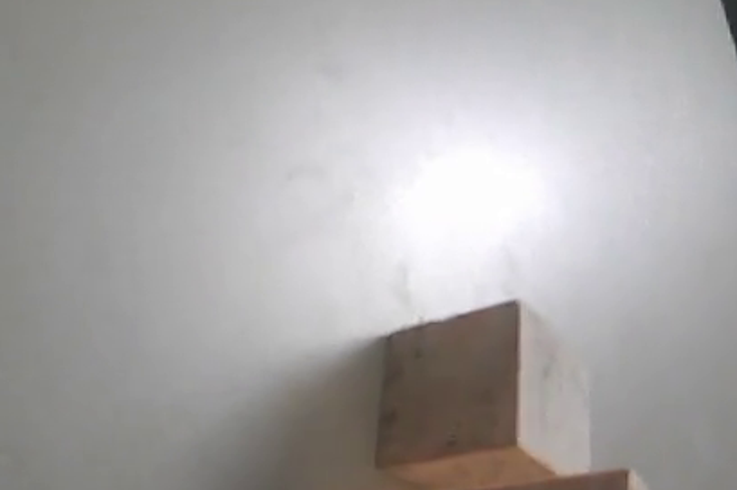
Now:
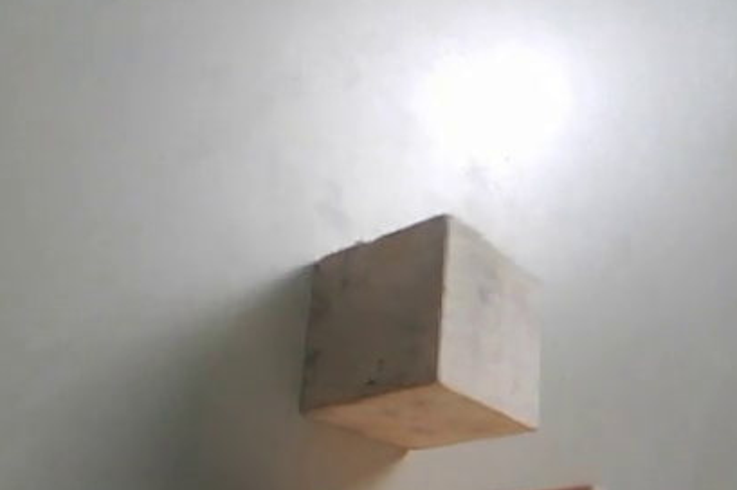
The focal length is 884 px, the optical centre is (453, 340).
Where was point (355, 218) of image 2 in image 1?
[420, 301]
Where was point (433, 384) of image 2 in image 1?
[511, 447]
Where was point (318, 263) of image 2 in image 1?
[390, 336]
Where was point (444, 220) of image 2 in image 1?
[516, 306]
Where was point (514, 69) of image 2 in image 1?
[544, 173]
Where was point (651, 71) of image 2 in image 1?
[650, 181]
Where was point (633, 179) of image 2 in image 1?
[636, 277]
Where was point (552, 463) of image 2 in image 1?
out of view
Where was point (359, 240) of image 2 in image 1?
[429, 319]
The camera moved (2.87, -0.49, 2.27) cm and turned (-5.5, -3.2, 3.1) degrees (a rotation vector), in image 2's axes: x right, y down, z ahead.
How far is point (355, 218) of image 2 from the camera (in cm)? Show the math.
Match in image 1: (420, 301)
Lens distortion: small
With the camera's turn undone = (420, 301) rotated by (5.5, 3.2, -3.1) degrees = (465, 216)
Parallax in x = 465 - 355 = 110 px
Pixels from centre = 465 - 453 = 12 px
Depth = (focal length · move right - pixels from centre · move ahead) / parallax = (884 · 2.87 - 12 · 2.27) / 110 = (2537.08 - 27.24) / 110 = 2509.84 / 110 = 22.8 cm
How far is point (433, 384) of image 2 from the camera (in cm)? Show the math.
Match in image 1: (511, 447)
Lens distortion: small
With the camera's turn undone = (511, 447) rotated by (5.5, 3.2, -3.1) degrees = (564, 357)
Parallax in x = 564 - 433 = 131 px
Pixels from centre = 564 - 453 = 111 px
Depth = (focal length · move right - pixels from centre · move ahead) / parallax = (884 · 2.87 - 111 · 2.27) / 131 = (2537.08 - 251.97) / 131 = 2285.11 / 131 = 17.4 cm
